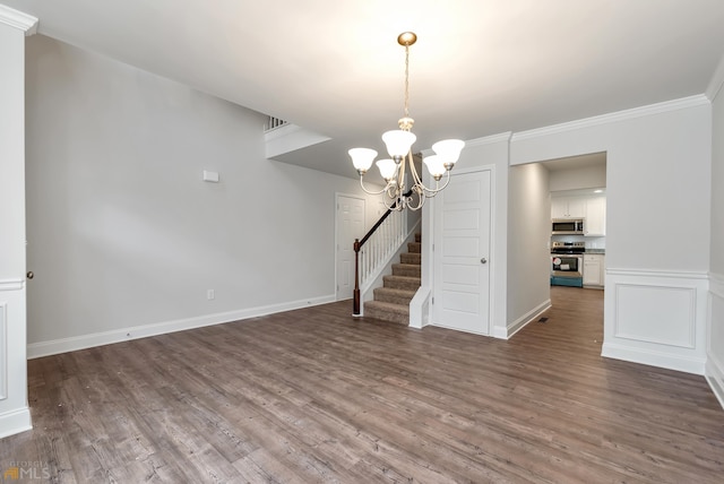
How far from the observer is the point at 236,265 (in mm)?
4680

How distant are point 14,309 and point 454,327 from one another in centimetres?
403

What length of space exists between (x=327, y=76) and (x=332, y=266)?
393 centimetres

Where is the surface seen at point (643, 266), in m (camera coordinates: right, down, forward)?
(2.67, 0.23, 3.05)

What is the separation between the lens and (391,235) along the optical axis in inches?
222

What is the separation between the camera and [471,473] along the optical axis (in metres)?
1.59

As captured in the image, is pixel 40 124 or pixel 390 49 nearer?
pixel 390 49

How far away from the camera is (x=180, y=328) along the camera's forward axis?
409 cm

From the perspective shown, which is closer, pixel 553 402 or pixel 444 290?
pixel 553 402

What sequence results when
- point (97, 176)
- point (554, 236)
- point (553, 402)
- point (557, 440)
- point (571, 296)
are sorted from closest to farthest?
point (557, 440)
point (553, 402)
point (97, 176)
point (571, 296)
point (554, 236)

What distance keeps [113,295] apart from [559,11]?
184 inches

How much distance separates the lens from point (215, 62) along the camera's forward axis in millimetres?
2330

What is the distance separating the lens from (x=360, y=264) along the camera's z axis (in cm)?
520

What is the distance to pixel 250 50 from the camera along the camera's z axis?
7.13ft

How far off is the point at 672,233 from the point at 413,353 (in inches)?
103

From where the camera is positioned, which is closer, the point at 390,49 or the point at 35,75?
the point at 390,49

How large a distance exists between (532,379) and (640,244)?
1.71 metres

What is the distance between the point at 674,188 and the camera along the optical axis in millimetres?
2893

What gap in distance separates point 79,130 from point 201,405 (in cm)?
315

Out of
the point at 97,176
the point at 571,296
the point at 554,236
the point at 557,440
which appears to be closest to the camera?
the point at 557,440

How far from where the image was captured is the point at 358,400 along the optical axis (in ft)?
7.57

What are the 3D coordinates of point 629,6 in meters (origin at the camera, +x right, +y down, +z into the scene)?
(1.44, -1.27, 1.73)

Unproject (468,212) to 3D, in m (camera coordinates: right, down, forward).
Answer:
(1.35, -0.38, 4.05)
